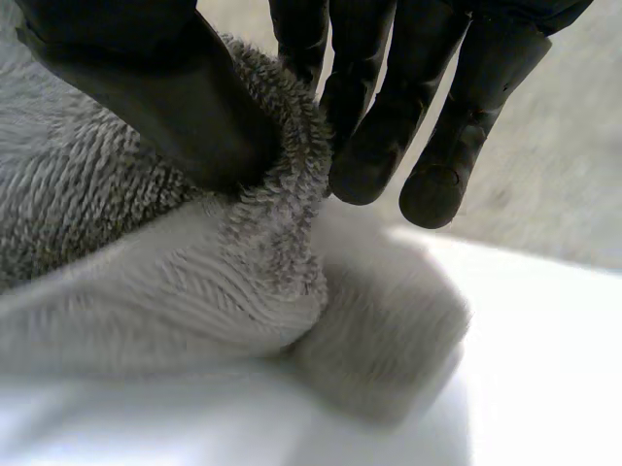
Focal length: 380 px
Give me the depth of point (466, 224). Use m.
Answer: 0.561 meters.
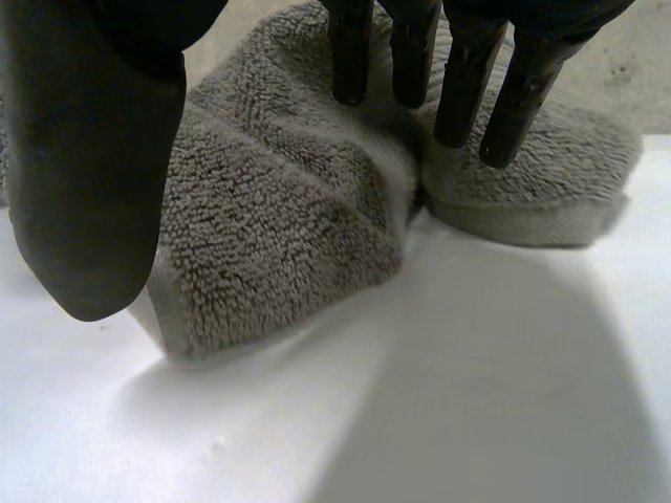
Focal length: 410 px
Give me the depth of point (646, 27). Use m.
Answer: 0.472 meters.
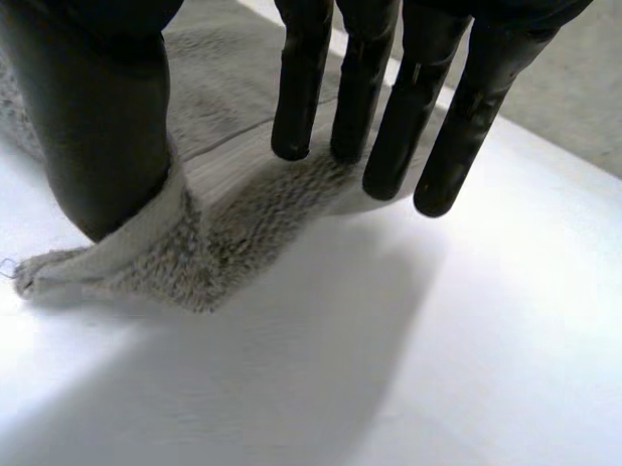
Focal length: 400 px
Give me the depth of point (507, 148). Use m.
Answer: 0.485 meters.
